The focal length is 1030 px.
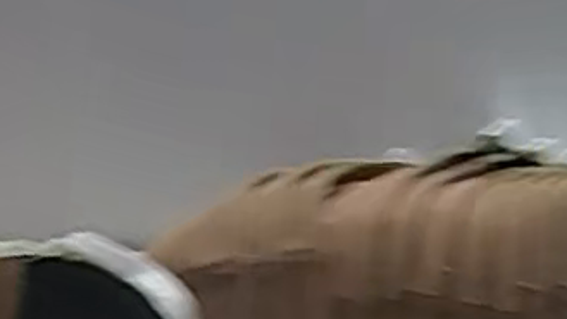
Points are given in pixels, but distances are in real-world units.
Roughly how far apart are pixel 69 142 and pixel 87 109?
36 millimetres

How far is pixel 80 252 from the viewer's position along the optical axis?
72.2cm

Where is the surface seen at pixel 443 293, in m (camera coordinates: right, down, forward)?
(0.108, 0.090, 0.686)

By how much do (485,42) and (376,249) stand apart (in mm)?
309

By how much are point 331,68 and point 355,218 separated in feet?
0.909

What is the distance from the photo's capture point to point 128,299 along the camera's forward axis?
2.444 feet

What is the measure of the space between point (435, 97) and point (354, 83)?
9.6 centimetres

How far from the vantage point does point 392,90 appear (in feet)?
3.474

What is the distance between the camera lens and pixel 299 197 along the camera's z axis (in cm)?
76.2

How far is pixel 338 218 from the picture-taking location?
29.09 inches

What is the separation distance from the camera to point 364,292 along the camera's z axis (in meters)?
0.708

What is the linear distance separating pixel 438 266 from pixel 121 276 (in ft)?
0.755

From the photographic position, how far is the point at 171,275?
772mm

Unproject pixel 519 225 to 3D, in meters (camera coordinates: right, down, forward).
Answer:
(0.157, 0.044, 0.677)

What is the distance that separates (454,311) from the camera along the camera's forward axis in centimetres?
68.3

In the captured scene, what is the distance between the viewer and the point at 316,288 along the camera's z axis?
0.734 m

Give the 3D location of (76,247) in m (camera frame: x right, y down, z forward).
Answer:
(-0.142, 0.061, 0.724)

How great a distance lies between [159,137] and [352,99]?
0.197 meters

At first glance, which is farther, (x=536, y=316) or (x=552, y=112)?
(x=552, y=112)
